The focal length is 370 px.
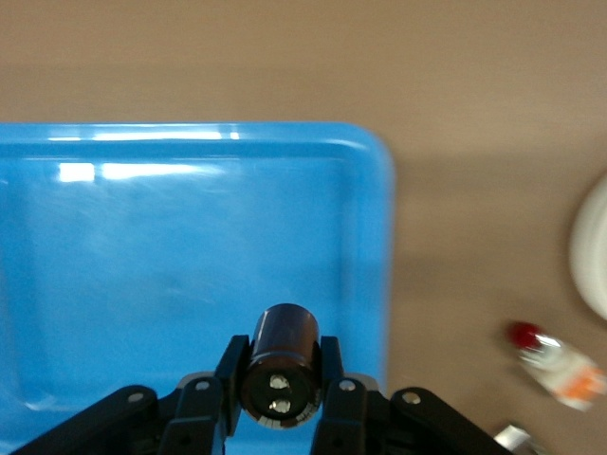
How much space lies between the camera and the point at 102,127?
252 mm

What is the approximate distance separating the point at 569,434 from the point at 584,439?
1.5cm

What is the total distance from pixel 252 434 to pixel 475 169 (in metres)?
0.280

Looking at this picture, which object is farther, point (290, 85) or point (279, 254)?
point (279, 254)

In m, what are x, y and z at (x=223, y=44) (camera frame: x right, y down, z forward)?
(-0.061, -0.137, 0.267)

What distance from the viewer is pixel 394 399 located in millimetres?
110

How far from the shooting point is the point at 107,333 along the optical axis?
0.306 metres

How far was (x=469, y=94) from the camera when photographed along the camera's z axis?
276 millimetres

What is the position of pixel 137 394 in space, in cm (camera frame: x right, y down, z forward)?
(-5.1, 4.9, 11.0)

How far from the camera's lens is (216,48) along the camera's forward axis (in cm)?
26.8

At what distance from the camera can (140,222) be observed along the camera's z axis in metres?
0.290

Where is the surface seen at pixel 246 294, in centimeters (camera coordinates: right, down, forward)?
(-4.9, 5.1, 30.2)

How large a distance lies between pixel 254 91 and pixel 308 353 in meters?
0.208

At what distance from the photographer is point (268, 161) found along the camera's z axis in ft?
0.928

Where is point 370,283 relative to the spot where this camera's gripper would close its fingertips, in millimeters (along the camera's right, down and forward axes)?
(59, -22, 116)

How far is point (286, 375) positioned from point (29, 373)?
0.305 metres

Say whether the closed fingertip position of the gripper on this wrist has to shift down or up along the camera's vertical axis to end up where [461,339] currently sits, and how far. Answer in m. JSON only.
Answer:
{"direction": "down", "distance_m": 0.030}

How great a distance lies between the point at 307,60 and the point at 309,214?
0.378ft

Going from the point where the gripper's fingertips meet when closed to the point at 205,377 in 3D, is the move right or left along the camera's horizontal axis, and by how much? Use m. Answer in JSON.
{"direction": "left", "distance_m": 0.024}

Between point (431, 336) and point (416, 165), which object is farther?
point (431, 336)

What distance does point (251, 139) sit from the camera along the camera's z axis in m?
0.255

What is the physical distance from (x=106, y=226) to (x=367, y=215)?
0.204 meters

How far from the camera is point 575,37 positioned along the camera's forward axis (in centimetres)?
27.0

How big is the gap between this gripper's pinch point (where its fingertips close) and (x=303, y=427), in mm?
175
